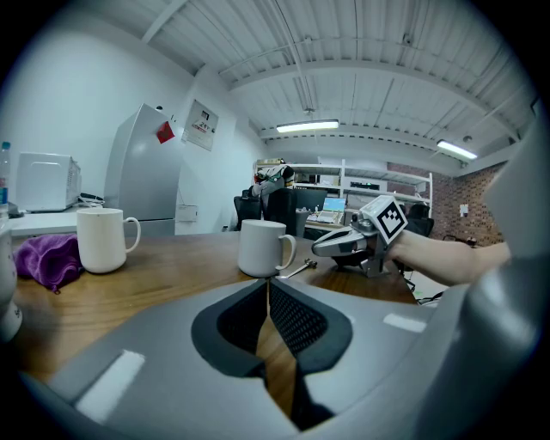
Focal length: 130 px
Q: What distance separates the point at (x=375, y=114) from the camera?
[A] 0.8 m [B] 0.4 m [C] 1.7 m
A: C
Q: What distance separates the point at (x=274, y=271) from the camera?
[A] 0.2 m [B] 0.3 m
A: A
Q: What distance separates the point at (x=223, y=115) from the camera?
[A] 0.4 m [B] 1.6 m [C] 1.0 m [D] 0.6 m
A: B
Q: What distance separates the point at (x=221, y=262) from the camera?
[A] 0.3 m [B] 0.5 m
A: A
